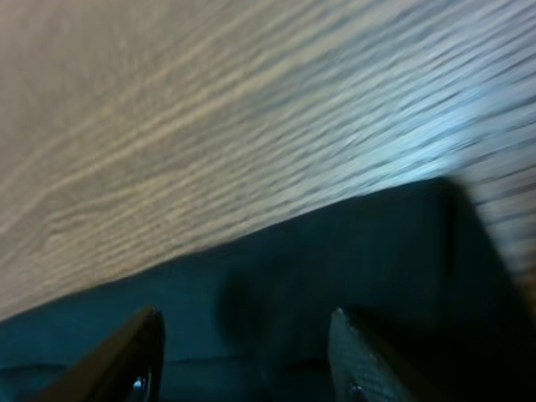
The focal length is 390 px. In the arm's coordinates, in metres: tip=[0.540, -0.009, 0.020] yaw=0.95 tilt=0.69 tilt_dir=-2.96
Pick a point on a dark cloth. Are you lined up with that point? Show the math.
Dark cloth: at (388, 253)
Where the gripper would land if lowered vertically: (290, 302)
Error right in the image ≈ 0.029 m
Error up in the image ≈ 0.017 m
Image right, in the arm's axes = (cos(yaw), sin(yaw)) = (cos(0.95), sin(0.95)) = (0.582, 0.813)
Image up, in the arm's axes = (-sin(yaw), cos(yaw)) = (-0.813, 0.582)
Move = error right * image right + error up * image up = 0.029 * (0.582, 0.813) + 0.017 * (-0.813, 0.582) = (0.003, 0.033) m
Target = tip + move = (0.540, -0.009) + (0.003, 0.033) = (0.543, 0.024) m
Distance to move = sqrt(0.003^2 + 0.033^2) = 0.033 m
Lined up (within 0.02 m)? 0.033 >= 0.02, so no
